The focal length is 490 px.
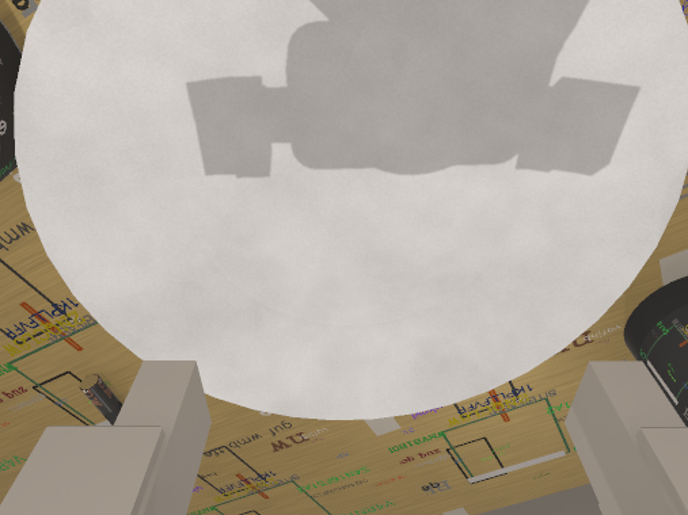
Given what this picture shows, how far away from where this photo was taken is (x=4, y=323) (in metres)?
0.235

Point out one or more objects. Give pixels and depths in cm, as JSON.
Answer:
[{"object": "plate", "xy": [352, 182], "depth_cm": 19.3}, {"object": "battery", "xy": [101, 397], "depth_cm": 25.6}]

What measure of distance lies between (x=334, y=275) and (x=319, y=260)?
11 millimetres

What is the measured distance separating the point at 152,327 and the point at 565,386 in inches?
8.94

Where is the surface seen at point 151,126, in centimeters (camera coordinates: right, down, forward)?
(-6.8, -4.6, 17.2)

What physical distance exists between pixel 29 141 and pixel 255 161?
7.4 cm

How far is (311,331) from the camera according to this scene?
0.239 metres

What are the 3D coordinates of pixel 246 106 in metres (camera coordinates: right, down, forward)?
(-0.035, -0.054, 0.173)

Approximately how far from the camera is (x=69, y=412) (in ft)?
0.910

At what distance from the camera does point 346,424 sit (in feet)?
0.968

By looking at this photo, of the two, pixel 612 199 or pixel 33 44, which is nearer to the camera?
pixel 33 44

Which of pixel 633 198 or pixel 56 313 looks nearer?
pixel 633 198

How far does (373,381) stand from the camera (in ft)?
0.817

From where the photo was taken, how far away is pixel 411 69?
0.168 m

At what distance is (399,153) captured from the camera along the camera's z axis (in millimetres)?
187

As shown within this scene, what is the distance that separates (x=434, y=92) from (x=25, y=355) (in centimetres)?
23.6

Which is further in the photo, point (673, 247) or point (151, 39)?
point (673, 247)

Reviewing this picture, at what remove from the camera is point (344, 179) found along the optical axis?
0.192 m
